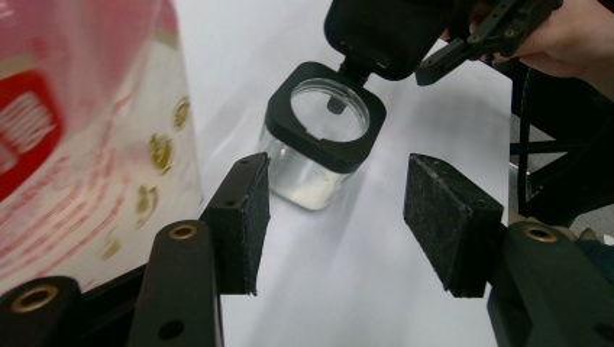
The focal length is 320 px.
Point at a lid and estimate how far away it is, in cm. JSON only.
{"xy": [383, 32], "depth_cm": 21.1}
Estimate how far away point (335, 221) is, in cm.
26.5
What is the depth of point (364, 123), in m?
0.225
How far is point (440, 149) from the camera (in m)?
0.346
